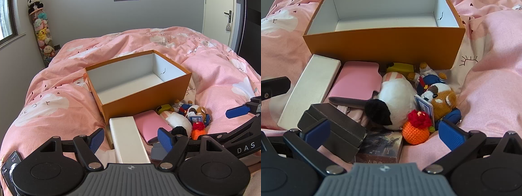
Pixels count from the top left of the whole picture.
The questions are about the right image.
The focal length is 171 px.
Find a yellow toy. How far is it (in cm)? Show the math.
Location: (401, 67)
Edge pixels: (387, 65), (412, 72)
Apparent size = √((412 − 387)² + (72 − 65)²) = 26 px
Actual size ≈ 5.0 cm
Depth = focal length × actual size / apparent size = 171 × 5.0 / 26 = 32.9 cm
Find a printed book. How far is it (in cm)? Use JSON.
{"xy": [381, 145], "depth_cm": 23.9}
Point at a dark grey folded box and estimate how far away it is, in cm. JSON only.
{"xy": [336, 127], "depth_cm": 19.3}
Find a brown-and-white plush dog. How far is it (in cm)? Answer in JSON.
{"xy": [441, 97], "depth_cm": 26.0}
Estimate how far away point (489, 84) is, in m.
0.237
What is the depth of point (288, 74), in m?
0.317
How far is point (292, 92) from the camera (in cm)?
27.3
